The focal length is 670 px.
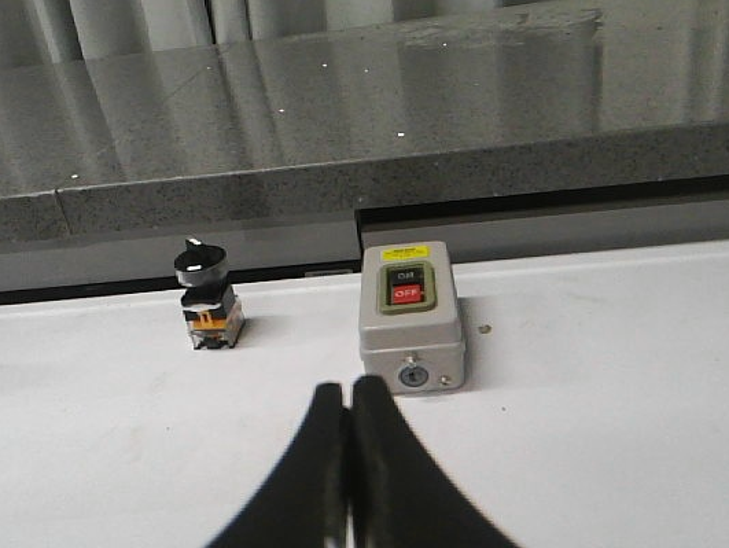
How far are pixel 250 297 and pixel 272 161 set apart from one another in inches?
4.18

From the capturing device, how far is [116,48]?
102.6cm

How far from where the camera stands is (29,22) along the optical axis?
1014 mm

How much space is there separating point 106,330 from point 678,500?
39.1 cm

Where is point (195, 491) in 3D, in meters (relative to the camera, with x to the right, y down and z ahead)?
(-0.087, 0.112, 0.353)

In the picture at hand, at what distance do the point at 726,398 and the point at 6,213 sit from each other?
501 mm

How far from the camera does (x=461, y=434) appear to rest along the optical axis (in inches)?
14.19

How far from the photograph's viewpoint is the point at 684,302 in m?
0.439

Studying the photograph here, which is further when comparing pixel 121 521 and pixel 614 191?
pixel 614 191

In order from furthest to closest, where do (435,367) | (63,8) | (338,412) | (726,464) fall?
(63,8) > (435,367) > (726,464) > (338,412)

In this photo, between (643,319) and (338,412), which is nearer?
(338,412)

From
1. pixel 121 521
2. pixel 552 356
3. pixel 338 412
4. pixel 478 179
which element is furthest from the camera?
pixel 478 179

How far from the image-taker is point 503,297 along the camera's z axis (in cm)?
47.2

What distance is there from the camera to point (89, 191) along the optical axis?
501 millimetres

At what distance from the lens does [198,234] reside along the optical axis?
1.704 feet

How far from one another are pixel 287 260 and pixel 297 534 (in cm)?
46.9

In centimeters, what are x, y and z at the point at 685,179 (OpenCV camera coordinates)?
(22.7, -6.7, 48.0)

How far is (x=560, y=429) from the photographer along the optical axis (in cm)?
35.5

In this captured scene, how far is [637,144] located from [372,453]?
0.428 metres

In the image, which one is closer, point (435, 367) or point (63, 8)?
point (435, 367)

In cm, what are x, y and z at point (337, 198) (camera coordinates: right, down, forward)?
(-2.0, -5.6, 49.1)

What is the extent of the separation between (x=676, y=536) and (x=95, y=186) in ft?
1.422

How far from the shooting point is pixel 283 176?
485 millimetres
